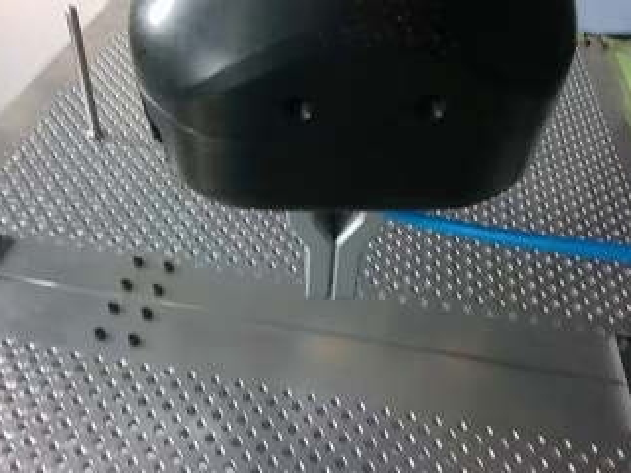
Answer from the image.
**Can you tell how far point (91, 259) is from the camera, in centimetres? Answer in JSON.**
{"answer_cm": 57.0}

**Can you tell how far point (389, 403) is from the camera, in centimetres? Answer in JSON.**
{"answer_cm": 48.4}

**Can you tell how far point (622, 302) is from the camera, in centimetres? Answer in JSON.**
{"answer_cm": 58.8}

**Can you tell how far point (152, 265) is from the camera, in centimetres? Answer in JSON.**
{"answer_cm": 57.1}

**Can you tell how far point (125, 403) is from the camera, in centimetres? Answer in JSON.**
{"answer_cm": 46.1}

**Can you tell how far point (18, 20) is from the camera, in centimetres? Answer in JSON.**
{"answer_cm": 166.1}

